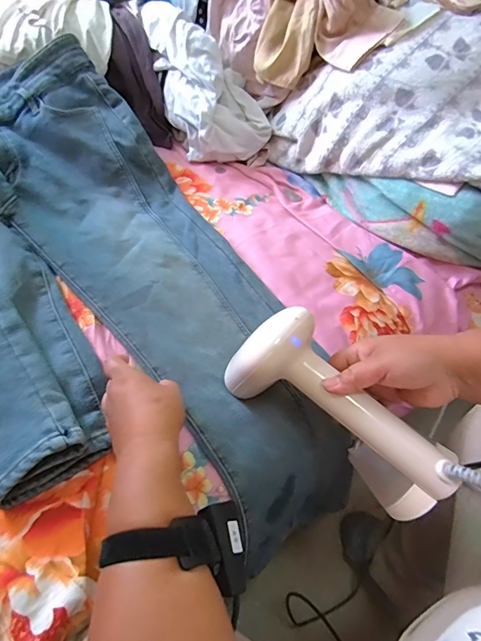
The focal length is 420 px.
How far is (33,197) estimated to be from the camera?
0.624 metres

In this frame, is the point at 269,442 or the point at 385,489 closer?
the point at 385,489

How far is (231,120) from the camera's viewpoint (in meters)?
0.738

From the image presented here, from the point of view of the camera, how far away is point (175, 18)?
29.44 inches

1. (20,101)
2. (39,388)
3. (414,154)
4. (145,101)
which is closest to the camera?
(39,388)

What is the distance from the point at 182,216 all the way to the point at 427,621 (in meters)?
0.575

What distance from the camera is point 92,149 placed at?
0.671 metres

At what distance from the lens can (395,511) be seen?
414mm

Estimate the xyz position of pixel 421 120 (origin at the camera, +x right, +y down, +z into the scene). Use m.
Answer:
(0.266, -0.294, 0.620)

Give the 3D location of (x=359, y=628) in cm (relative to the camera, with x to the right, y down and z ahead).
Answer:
(22.4, 58.0, 80.9)

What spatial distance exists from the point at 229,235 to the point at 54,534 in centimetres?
44.4

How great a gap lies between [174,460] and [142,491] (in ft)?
0.118

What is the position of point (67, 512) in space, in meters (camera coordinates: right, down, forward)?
(-0.157, 0.174, 0.386)

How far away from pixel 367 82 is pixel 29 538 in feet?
2.391

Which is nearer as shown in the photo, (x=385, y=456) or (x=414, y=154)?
(x=385, y=456)

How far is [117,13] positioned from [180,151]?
27.3cm

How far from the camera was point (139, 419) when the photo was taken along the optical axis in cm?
37.3

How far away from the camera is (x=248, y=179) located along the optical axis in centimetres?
73.8

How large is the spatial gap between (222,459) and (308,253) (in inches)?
13.14

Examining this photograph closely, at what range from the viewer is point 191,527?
32.4cm

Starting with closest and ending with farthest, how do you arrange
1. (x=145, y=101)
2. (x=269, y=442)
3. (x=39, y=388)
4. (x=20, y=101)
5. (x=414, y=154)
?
1. (x=39, y=388)
2. (x=269, y=442)
3. (x=414, y=154)
4. (x=20, y=101)
5. (x=145, y=101)

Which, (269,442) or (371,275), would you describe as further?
(371,275)

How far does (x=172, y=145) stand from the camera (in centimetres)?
79.0
